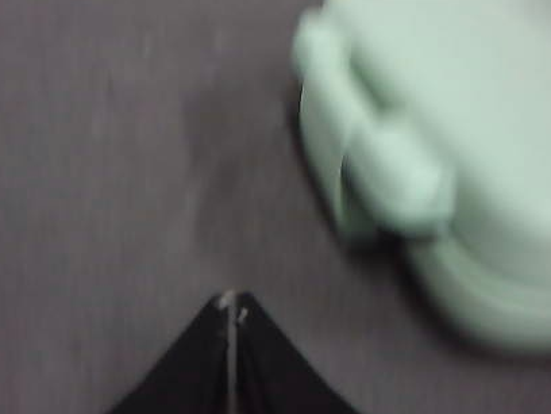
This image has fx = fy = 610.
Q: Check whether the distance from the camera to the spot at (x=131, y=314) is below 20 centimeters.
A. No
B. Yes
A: A
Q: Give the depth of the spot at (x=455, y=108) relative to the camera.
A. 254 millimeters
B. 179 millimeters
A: A
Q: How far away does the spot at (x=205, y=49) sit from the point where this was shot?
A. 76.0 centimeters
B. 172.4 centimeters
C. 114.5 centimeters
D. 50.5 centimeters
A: D
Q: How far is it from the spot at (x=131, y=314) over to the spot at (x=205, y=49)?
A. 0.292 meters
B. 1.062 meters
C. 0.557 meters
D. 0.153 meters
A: A
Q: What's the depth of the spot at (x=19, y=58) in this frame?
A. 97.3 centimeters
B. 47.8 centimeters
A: B
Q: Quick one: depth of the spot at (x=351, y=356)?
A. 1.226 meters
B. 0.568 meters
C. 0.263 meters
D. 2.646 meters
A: C
